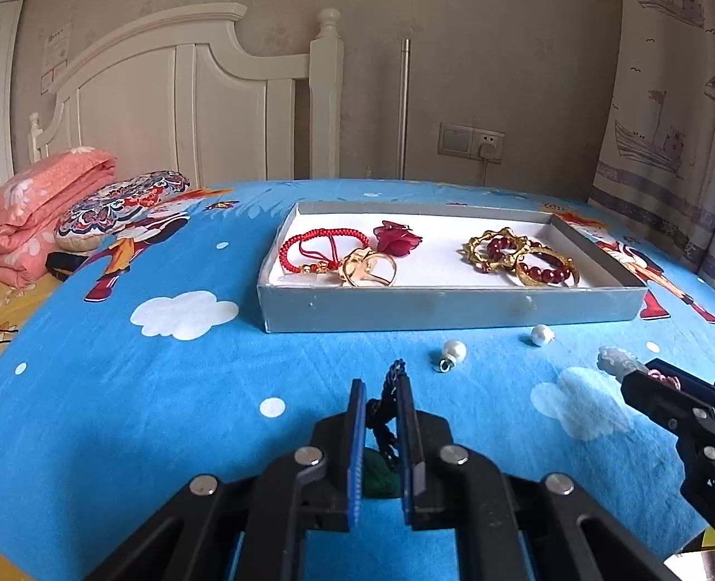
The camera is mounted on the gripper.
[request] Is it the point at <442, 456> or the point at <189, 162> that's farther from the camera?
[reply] point at <189, 162>
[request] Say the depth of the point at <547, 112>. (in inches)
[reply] 28.3
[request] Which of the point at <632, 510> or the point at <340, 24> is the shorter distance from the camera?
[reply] point at <632, 510>
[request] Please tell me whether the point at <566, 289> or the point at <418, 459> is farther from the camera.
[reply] point at <566, 289>
